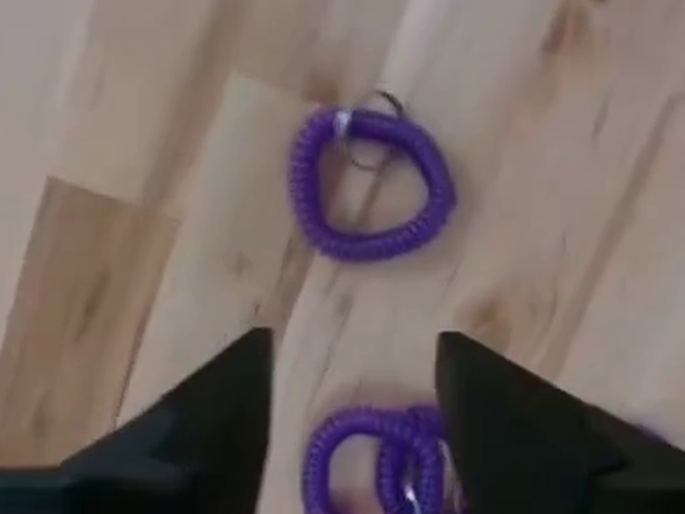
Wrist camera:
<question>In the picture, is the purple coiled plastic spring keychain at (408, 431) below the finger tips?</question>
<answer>Yes.</answer>
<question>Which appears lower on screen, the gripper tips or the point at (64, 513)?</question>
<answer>The point at (64, 513) is lower in the picture.</answer>
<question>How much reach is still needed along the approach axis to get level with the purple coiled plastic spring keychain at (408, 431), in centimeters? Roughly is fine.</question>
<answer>Looks like 6 cm.</answer>
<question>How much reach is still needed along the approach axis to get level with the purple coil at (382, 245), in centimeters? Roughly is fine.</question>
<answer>Looks like 7 cm.</answer>
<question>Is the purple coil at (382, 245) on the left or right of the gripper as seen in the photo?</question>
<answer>Right for the purple coil at (382, 245).</answer>
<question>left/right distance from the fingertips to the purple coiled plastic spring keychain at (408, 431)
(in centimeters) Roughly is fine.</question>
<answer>Around 2 cm right.</answer>
